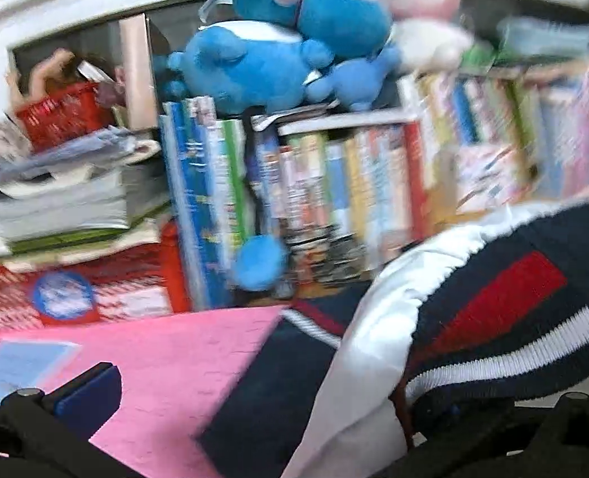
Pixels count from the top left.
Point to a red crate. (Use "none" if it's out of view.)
(65, 290)
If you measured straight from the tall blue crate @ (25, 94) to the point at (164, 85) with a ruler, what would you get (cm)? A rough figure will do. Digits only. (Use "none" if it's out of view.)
none
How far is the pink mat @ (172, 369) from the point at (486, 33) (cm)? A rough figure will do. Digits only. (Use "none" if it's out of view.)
79
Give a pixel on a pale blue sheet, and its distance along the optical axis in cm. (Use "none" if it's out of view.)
(3, 369), 44 cm
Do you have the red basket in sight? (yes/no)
Yes.
